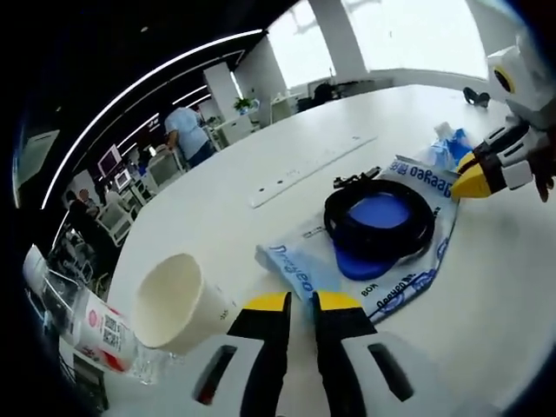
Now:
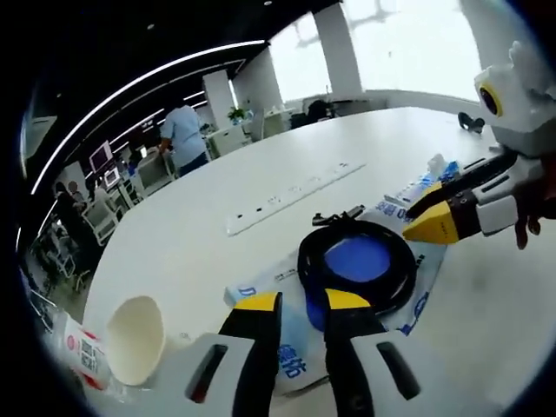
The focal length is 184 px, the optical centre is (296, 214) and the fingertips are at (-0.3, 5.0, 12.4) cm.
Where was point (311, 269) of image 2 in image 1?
[337, 224]
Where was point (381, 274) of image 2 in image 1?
[403, 221]
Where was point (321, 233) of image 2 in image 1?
[342, 192]
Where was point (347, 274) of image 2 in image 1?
[371, 223]
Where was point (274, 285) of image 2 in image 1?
[303, 242]
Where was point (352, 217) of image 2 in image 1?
[370, 177]
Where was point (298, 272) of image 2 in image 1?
[325, 228]
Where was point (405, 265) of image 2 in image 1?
[423, 215]
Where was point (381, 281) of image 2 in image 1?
[404, 227]
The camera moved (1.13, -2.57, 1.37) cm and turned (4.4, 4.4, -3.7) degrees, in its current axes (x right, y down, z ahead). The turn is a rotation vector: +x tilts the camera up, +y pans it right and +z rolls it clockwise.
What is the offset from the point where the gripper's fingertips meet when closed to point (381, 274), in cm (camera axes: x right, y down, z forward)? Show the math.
In image 1: (403, 221)
Lens distortion: too large to triangulate
Estimated depth ≈ 14.0 cm
Right of the camera ≈ 7.3 cm
Down from the camera ≈ 5.1 cm
Offset = (right, down, depth) − fingertips = (7.3, 5.1, 14.0) − (-0.3, 5.0, 12.4) = (7.6, 0.1, 1.6) cm
Would the fingertips close on that exact spot? no
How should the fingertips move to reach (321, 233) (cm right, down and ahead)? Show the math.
In image 1: (342, 192)
Lens distortion: small
Corrected for the turn = (342, 192) rotated by (-4.4, -4.4, 3.7) degrees = (328, 209)
Shift in y = 209 − 233 = -24 px
Pixels from centre = 209 − 214 = -5 px
Depth = (focal length × move down − pixels from centre × move ahead) ÷ shift = (184 × (-2.57) − (-5) × 1.37) ÷ (-24) = (-472.88 − (-6.85)) ÷ (-24) = -466.03 ÷ (-24) = 19.4 cm
Right of the camera = (x − centre x) × depth ÷ focal length = (321 − 296) × 19.4 ÷ 184 = 2.6 cm
Down from the camera = (y − centre y) × depth ÷ focal length = (233 − 214) × 19.4 ÷ 184 = 2.0 cm
Offset = (right, down, depth) − fingertips = (2.6, 2.0, 19.4) − (-0.3, 5.0, 12.4) = (2.9, -3.0, 7.0) cm
Would the fingertips close on that exact spot? no
